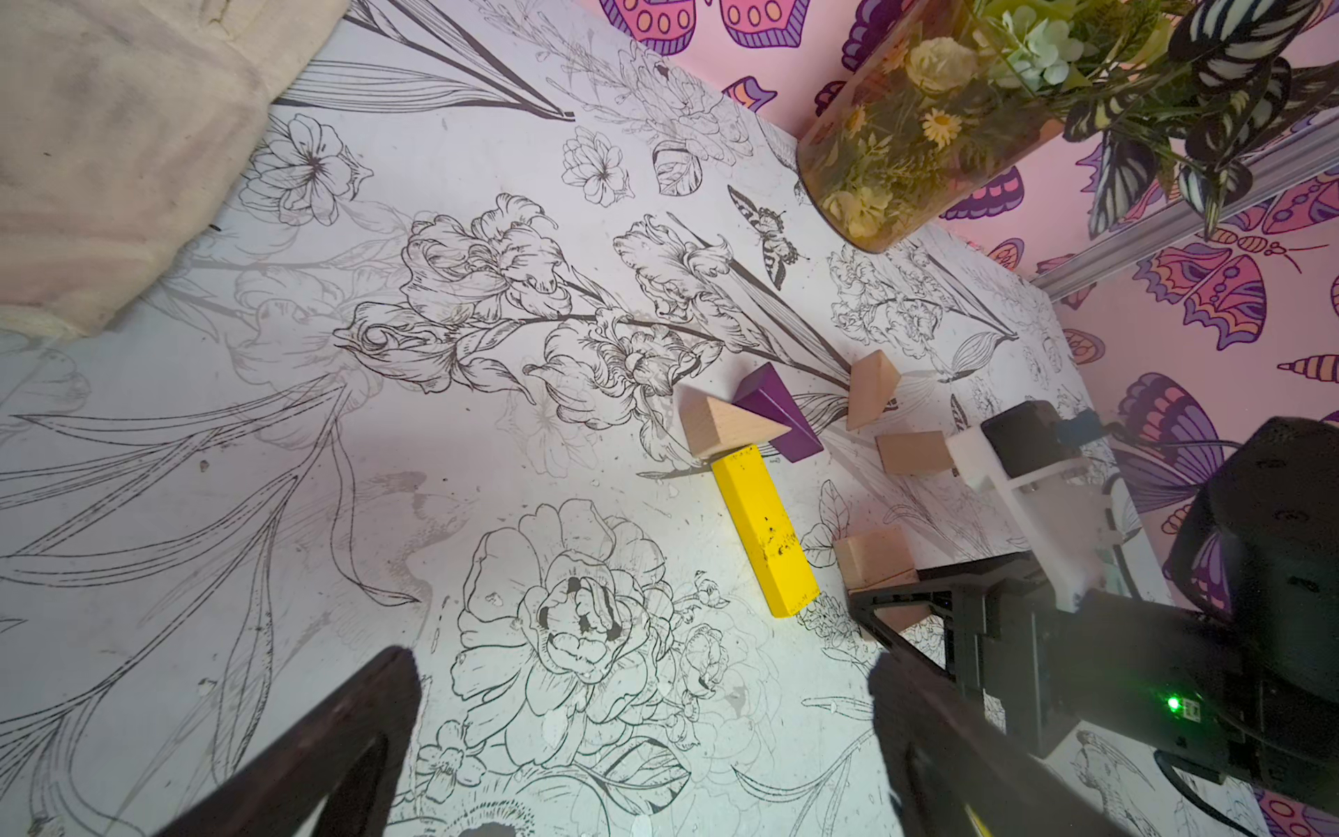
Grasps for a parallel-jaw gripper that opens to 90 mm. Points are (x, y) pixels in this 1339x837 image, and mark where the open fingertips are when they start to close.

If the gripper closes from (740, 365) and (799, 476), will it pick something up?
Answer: Yes

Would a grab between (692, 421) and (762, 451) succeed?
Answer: No

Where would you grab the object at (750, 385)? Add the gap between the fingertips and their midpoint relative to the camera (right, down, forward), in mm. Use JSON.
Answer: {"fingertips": [[717, 377], [773, 469]], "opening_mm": 66, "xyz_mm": [63, 8, 305]}

